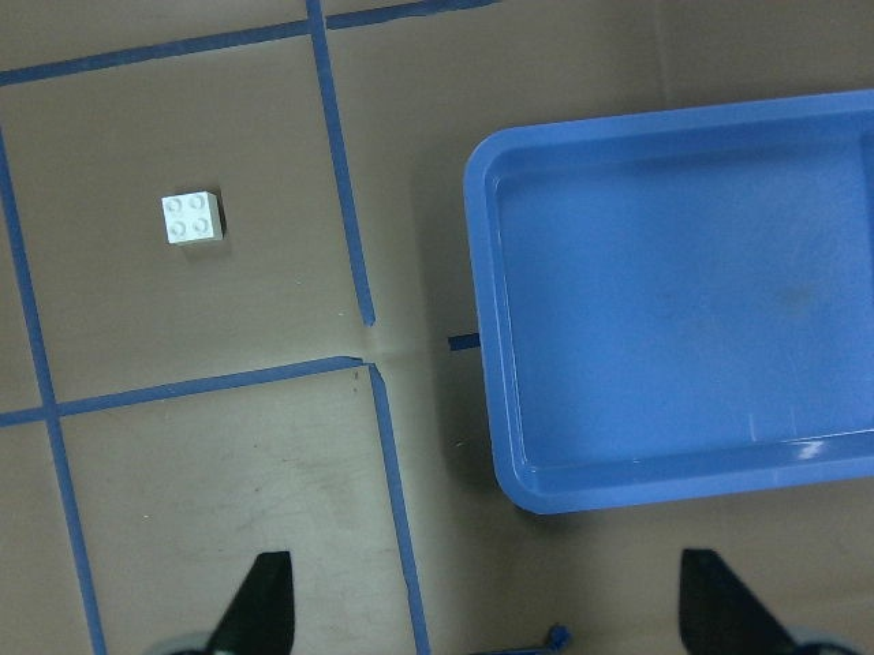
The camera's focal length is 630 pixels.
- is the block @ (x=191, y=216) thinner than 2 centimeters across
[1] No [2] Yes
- 1
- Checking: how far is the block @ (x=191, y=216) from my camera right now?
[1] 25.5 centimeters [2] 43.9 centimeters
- 2
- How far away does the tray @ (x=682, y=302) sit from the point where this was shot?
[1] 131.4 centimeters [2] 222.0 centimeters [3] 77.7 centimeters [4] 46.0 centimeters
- 4
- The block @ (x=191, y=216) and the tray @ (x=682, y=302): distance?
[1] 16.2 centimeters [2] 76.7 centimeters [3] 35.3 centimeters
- 3
